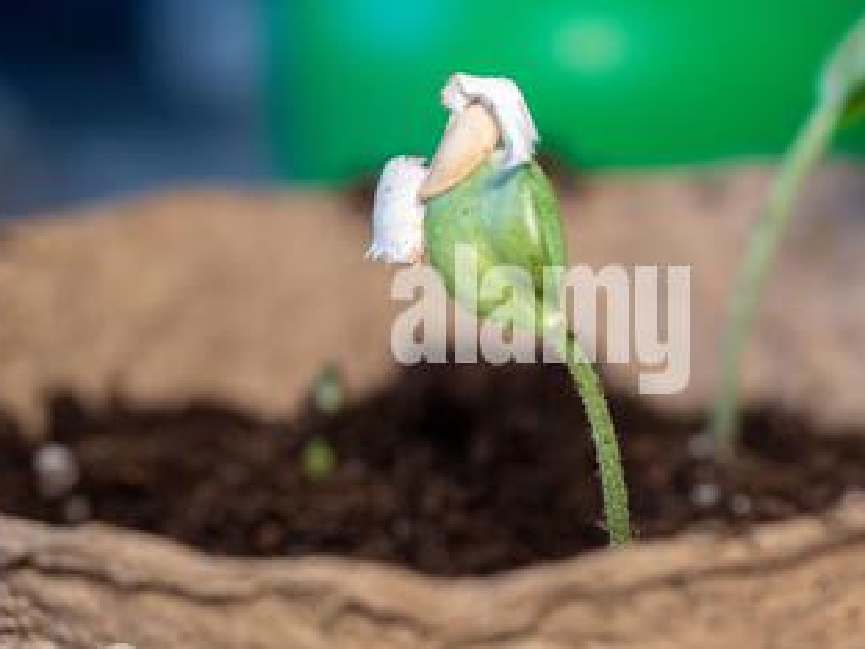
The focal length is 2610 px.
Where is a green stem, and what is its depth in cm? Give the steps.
Location: (761, 264)
Edge pixels: (716, 445), (819, 104)
Span in the image = sqrt((819 - 716)^2 + (445 - 104)^2) = 356 px
Actual span ≈ 4.3 cm
Distance from the camera = focal length * actual span / span in the image = 2610 * 4.3 / 356 = 31.5 cm
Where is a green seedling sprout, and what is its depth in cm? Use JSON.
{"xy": [833, 109], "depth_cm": 30.6}
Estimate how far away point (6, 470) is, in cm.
32.6
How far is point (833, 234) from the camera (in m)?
0.36
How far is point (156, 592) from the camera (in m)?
0.23
